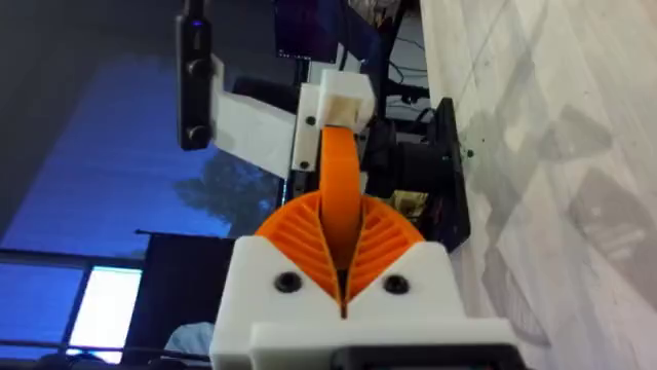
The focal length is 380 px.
the surface at (7, 211) ↔ the surface at (178, 25) distance - 2.55 m
the surface at (407, 201) observed depth - 0.54 m
est. distance the surface at (95, 289) to the surface at (117, 281) - 0.12 m
lens-to-surface at (7, 211) distance - 2.15 m
distance from camera to the surface at (502, 97) - 0.37 m
depth reading for the surface at (117, 281) - 2.15 m
